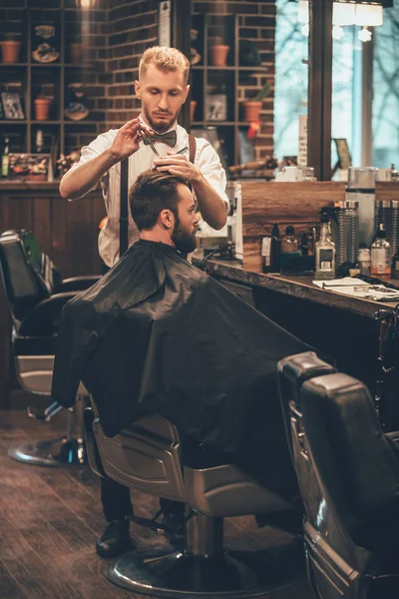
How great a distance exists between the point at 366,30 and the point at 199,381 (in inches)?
117

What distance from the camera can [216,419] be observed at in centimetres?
252

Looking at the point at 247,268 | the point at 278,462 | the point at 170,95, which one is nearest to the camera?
the point at 278,462

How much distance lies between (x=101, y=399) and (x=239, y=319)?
0.42 m

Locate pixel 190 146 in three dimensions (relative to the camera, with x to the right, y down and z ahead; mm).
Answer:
(-30, -484, 3186)

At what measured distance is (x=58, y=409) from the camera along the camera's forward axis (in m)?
4.80

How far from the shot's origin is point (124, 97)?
273 inches

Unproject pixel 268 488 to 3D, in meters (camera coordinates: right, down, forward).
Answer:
(0.17, 0.47, 2.51)

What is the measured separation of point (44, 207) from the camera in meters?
5.13

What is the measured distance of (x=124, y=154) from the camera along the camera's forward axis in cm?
289

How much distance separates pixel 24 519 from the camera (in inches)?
137

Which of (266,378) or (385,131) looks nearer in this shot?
(266,378)

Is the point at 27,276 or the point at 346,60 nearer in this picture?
the point at 27,276

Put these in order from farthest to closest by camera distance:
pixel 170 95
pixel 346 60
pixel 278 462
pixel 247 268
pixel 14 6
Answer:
pixel 346 60
pixel 14 6
pixel 247 268
pixel 170 95
pixel 278 462

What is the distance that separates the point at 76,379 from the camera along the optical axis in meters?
2.66

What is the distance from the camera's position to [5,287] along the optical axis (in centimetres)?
402

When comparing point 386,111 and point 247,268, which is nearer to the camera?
point 247,268

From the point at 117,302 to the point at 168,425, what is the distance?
347mm

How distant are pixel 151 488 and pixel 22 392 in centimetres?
265

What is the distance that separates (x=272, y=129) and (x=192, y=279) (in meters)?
4.37

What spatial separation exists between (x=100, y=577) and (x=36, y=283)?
1441 millimetres

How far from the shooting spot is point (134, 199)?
2.75 metres

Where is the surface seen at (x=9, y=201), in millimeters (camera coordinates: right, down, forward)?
(-954, -493, 5062)
